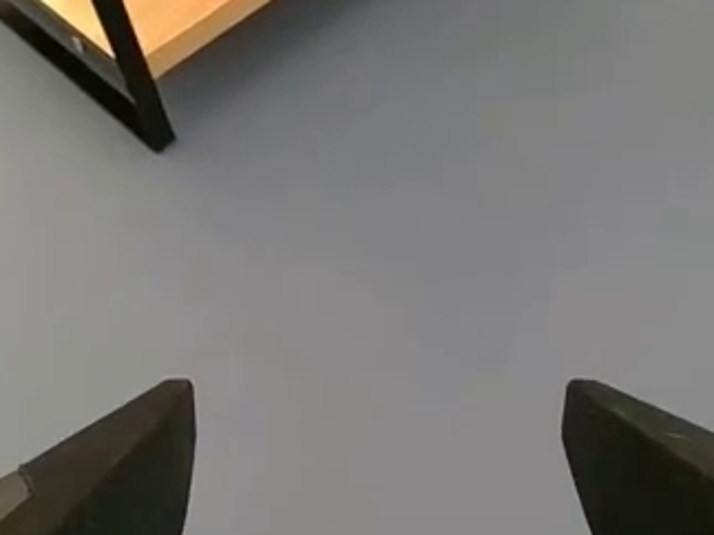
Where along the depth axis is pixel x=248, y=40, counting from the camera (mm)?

344 millimetres.

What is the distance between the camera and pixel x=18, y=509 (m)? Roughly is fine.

0.06 metres.

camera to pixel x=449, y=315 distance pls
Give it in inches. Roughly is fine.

10 inches.

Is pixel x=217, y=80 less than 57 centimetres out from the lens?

Yes.

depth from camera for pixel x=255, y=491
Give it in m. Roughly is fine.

0.23 metres.

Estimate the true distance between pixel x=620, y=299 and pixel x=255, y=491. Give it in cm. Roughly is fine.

15 centimetres.

